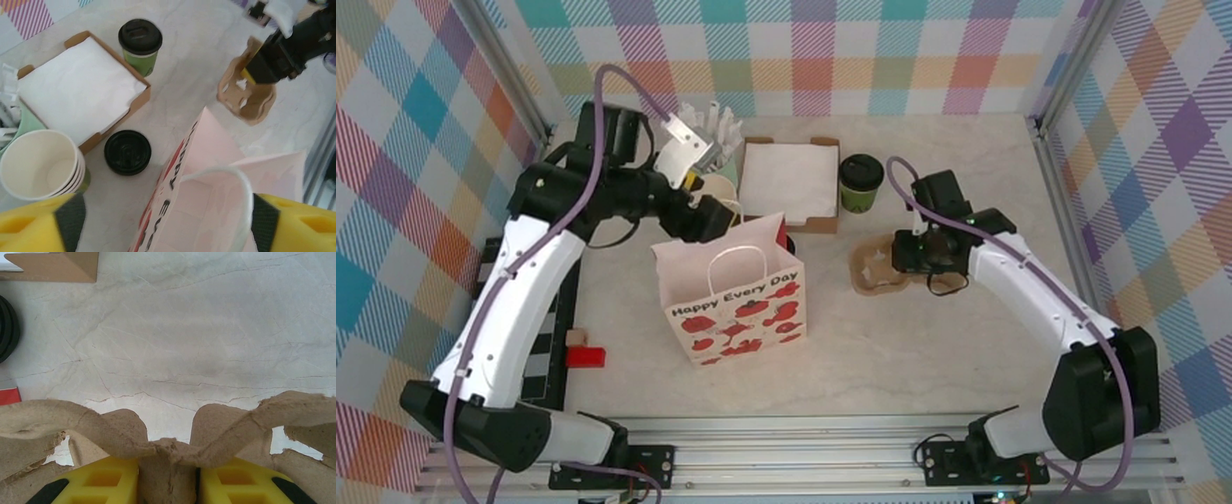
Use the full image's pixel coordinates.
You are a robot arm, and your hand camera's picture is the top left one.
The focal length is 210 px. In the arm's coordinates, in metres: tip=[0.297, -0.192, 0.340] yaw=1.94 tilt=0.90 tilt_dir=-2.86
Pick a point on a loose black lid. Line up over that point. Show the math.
Loose black lid: at (127, 152)
Spot straight below the gripper: (146, 219)
Error right in the picture ≈ -0.043 m
Error up in the picture ≈ 0.121 m
Picture right, in the arm's axes = (cos(yaw), sin(yaw)) = (cos(1.94), sin(1.94)) = (-0.361, 0.933)
Picture up, in the arm's axes = (-sin(yaw), cos(yaw)) = (-0.933, -0.361)
Move = error right * picture right + error up * picture up = -0.043 * (-0.361, 0.933) + 0.121 * (-0.933, -0.361) = (-0.097, -0.084) m
Goal = tip + move = (0.297, -0.192) + (-0.097, -0.084) = (0.200, -0.276) m
Distance to move = sqrt((-0.097)^2 + (-0.084)^2) = 0.128 m
Lined up before moving (within 0.02 m)? 0.128 >= 0.02, so no
